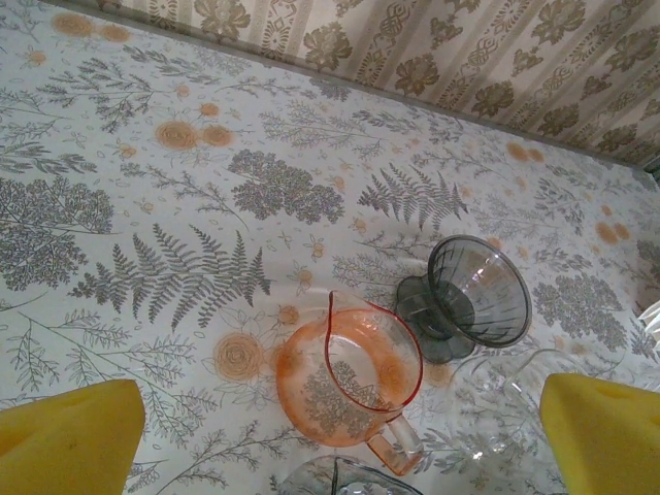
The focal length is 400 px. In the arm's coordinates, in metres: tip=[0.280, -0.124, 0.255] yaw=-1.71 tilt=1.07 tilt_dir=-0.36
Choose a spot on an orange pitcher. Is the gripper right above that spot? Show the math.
Orange pitcher: pixel (349, 366)
Going straight down, the gripper lands at: (215, 471)
Offset right in the picture ≈ 0.102 m
Offset up in the picture ≈ 0.085 m
Picture right, in the arm's axes = (cos(yaw), sin(yaw)) = (cos(-1.71), sin(-1.71)) = (-0.139, -0.990)
Picture up, in the arm's axes = (-sin(yaw), cos(yaw)) = (0.990, -0.139)
Move = offset right * picture right + offset up * picture up = 0.102 * (-0.139, -0.990) + 0.085 * (0.990, -0.139) = (0.070, -0.113) m
Goal = tip + move = (0.280, -0.124) + (0.070, -0.113) = (0.350, -0.237) m
Length of the move = sqrt(0.070^2 + (-0.113)^2) = 0.133 m
Lined up (within 0.02 m)? 0.133 >= 0.02, so no
